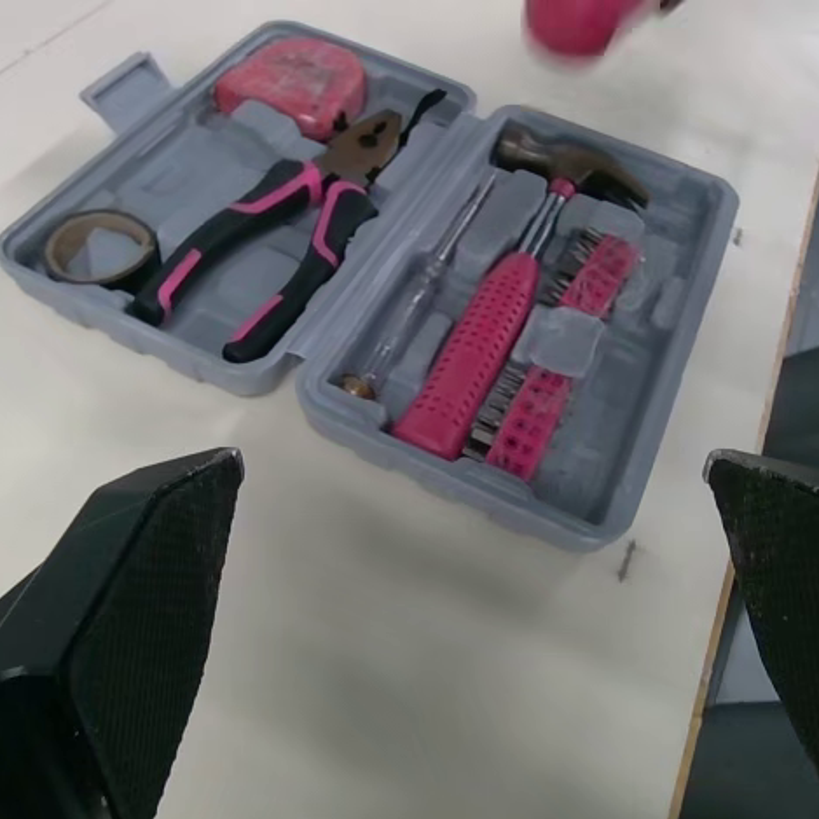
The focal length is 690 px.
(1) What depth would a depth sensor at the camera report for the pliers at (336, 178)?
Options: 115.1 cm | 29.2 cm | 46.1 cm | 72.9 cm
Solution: 29.2 cm
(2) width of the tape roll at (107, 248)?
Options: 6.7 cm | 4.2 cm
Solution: 4.2 cm
